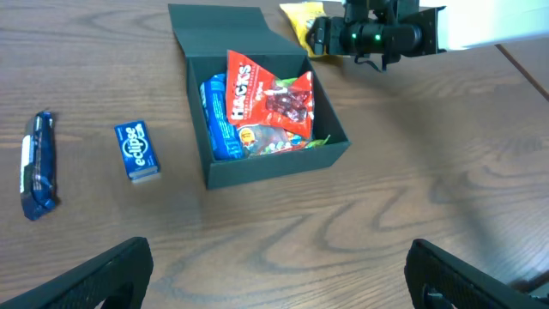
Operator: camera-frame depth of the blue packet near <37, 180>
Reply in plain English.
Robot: 32.1 centimeters or so.
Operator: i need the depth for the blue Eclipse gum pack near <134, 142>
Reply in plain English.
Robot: Around 37.6 centimeters.
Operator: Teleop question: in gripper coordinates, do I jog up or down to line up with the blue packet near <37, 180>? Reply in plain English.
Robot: To aim directly at the blue packet near <37, 180>, the end effector must shift, in its own frame, down.
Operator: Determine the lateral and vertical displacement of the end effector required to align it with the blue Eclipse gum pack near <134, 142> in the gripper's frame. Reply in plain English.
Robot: In the gripper's frame, pointing the fingers straight at the blue Eclipse gum pack near <134, 142> calls for a shift of 19.3 centimeters left and 7.8 centimeters down.
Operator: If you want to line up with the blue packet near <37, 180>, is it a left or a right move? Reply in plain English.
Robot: Left for the blue packet near <37, 180>.
